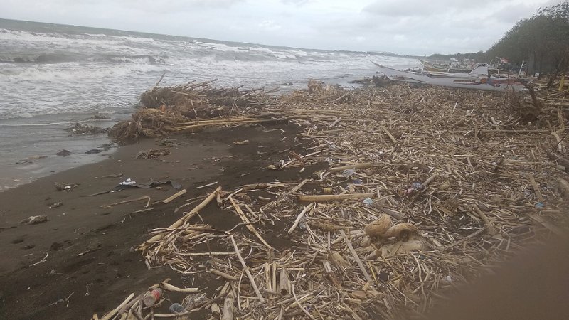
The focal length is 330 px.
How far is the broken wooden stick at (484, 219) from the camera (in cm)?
366.2
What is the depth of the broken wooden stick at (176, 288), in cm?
287.9
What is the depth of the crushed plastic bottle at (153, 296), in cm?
273.8
